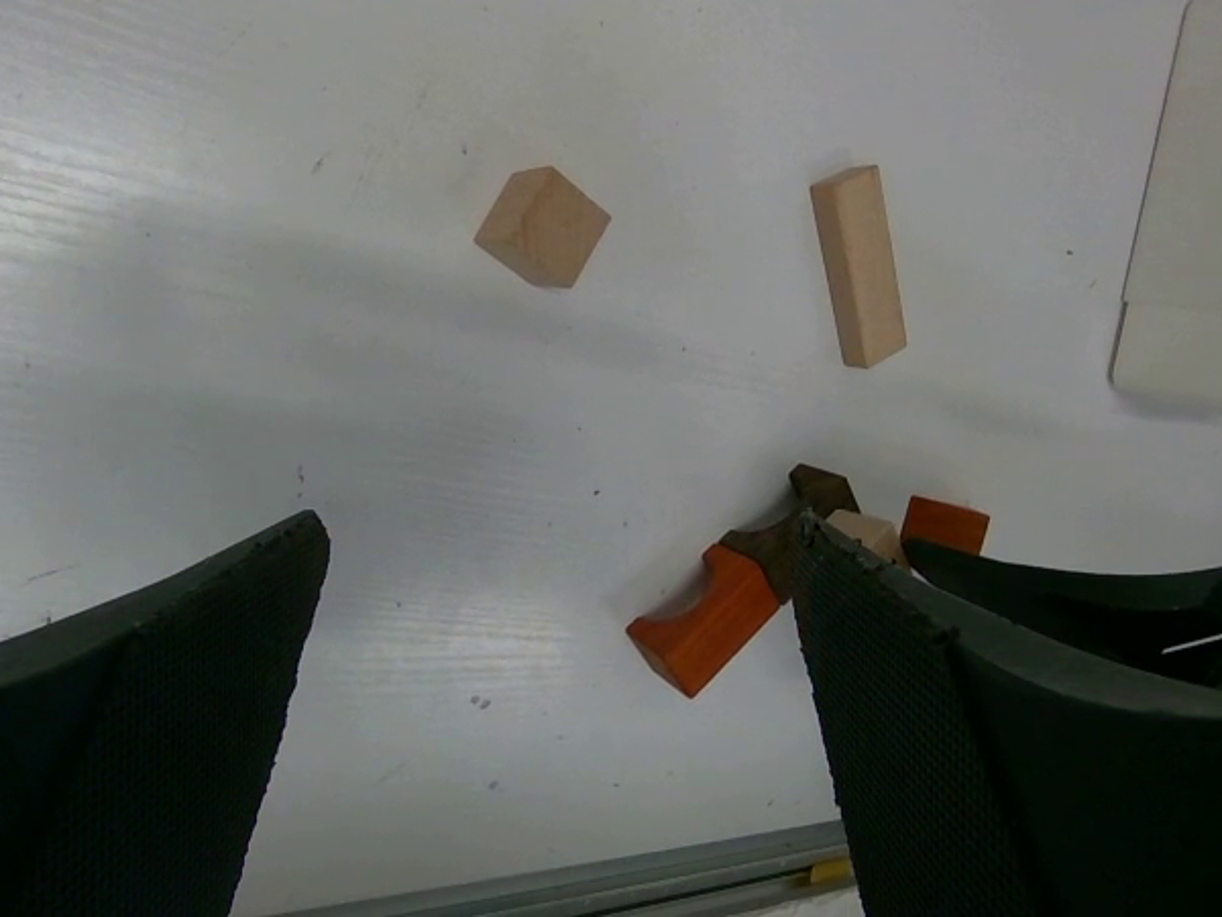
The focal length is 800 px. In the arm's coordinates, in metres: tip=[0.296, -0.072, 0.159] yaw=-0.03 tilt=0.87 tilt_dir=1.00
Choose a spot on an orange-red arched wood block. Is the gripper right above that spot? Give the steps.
Orange-red arched wood block: at (687, 646)
Going straight down, the gripper lands at: (345, 419)
Error right in the image ≈ 0.130 m
Error up in the image ≈ -0.102 m
Image right, in the arm's axes = (cos(yaw), sin(yaw)) = (cos(-0.03), sin(-0.03)) = (1.000, -0.030)
Image up, in the arm's axes = (-sin(yaw), cos(yaw)) = (0.030, 1.000)
Move = error right × image right + error up × image up = 0.130 × (1.000, -0.030) + (-0.102) × (0.030, 1.000) = (0.127, -0.106) m
Goal = tip + move = (0.296, -0.072) + (0.127, -0.106) = (0.423, -0.178) m
Distance to move = √(0.127² + (-0.106)²) = 0.165 m
Lined up (within 0.02 m)? 0.165 ≥ 0.02, so no
